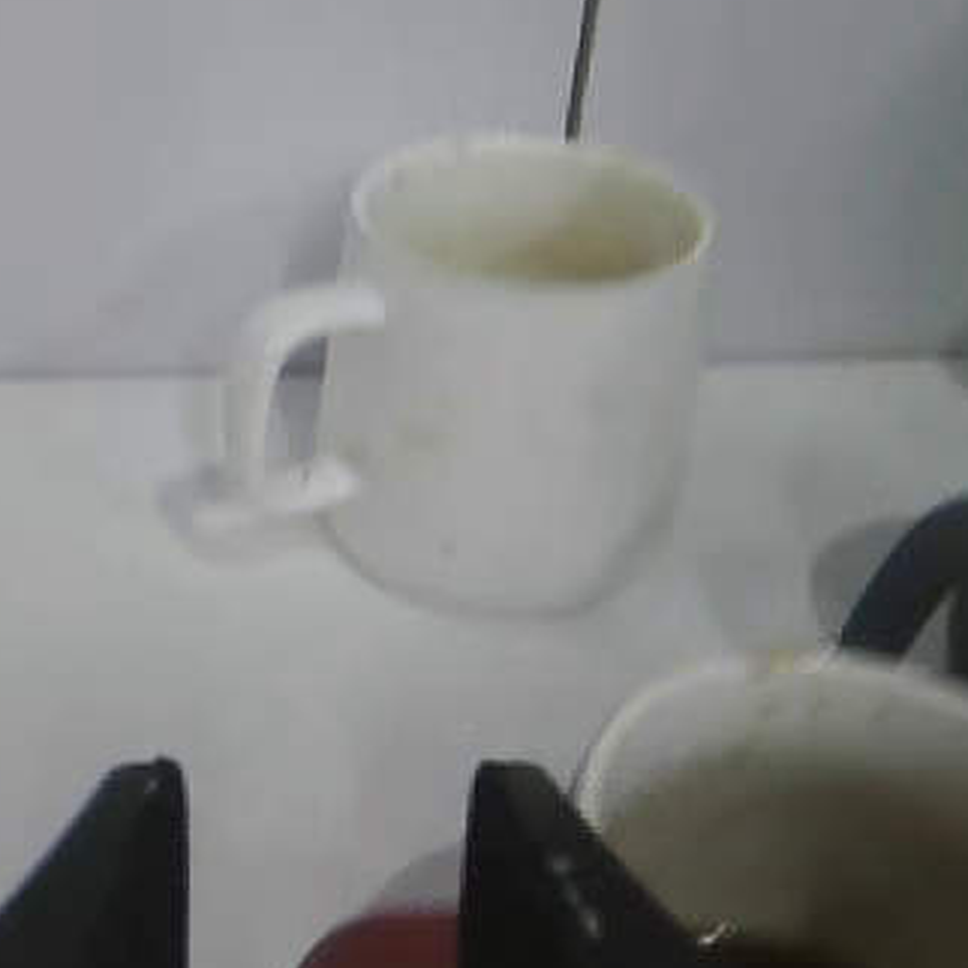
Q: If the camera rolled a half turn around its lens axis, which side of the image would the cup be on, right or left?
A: left
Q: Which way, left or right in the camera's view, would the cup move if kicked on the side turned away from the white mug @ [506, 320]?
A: left
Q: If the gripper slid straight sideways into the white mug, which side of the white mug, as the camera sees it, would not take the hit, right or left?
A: right
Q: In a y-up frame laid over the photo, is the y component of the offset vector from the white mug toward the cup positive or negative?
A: negative
